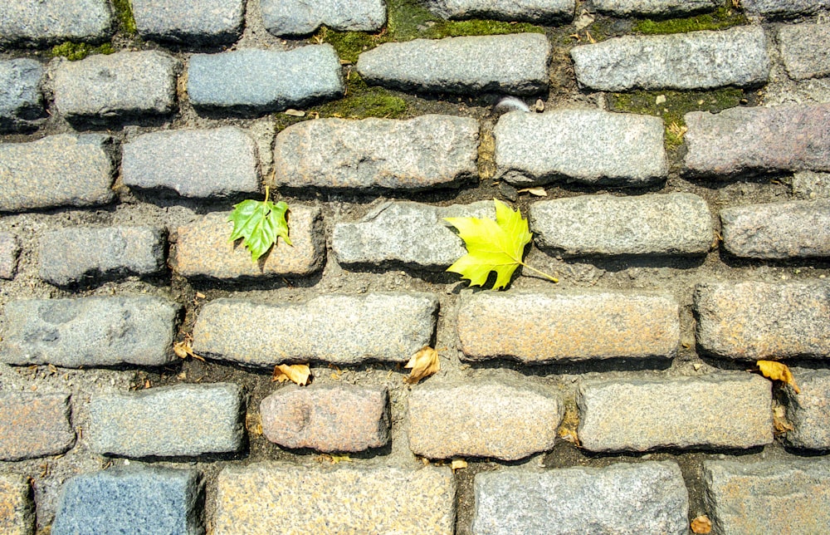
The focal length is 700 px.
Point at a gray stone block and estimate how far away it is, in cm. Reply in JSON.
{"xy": [377, 153], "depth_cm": 80.0}
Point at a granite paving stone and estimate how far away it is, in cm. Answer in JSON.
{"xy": [316, 329], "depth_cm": 80.5}
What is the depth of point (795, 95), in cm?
79.6
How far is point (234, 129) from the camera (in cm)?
82.1
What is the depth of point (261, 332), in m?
0.812
